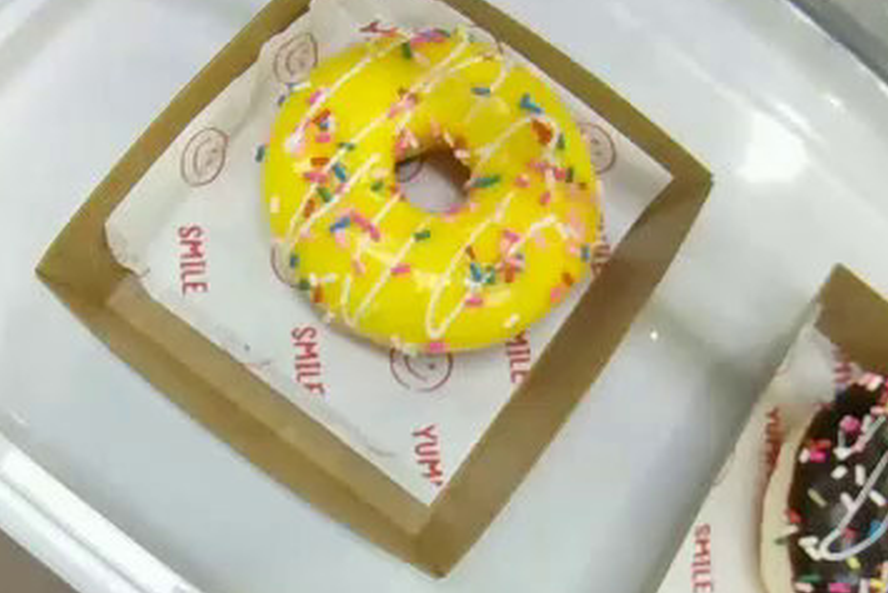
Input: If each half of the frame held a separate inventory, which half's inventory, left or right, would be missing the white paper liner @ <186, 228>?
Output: Right
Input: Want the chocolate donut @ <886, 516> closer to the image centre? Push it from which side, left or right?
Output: Right
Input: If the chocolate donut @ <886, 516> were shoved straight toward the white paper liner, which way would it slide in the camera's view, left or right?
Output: Left
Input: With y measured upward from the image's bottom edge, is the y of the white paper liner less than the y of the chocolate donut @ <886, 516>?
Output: No
